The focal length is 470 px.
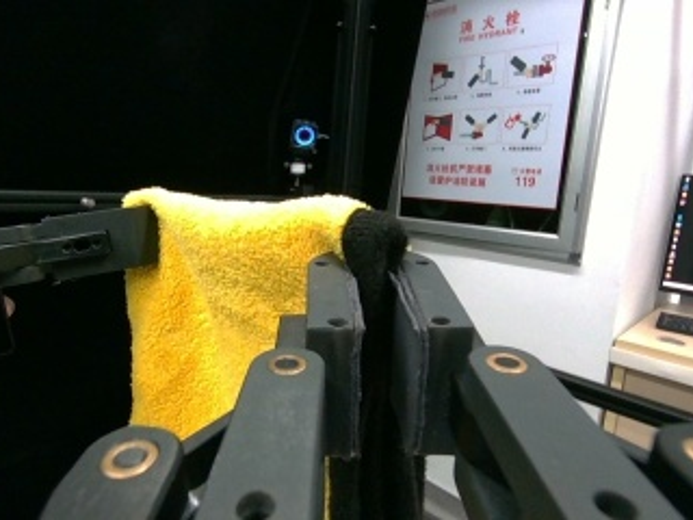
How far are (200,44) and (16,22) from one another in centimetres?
38.7

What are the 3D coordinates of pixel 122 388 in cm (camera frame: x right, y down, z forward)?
(-62.7, 36.1, 128.6)

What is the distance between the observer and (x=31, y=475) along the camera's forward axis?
3.851ft

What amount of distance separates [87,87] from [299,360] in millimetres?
1108

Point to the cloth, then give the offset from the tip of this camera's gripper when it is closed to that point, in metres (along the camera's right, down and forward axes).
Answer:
(226, 293), offset (-0.044, 0.005, 0.044)

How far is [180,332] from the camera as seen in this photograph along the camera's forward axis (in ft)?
0.593

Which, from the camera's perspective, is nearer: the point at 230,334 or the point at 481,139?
the point at 230,334

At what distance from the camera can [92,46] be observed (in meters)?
0.949

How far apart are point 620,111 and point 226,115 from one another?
3.204 ft

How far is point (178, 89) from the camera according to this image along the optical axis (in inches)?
43.62

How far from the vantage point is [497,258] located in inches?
54.62

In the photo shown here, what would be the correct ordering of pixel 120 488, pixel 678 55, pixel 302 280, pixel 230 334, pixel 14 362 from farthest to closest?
pixel 678 55, pixel 14 362, pixel 230 334, pixel 302 280, pixel 120 488

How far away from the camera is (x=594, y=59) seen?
116.6 centimetres

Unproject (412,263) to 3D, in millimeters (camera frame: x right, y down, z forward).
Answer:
(15, 1, 107)

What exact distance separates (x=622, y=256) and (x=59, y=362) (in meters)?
1.421

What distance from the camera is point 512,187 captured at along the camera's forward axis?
133.1cm

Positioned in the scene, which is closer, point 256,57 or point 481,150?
point 256,57

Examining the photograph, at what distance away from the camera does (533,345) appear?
52.45 inches
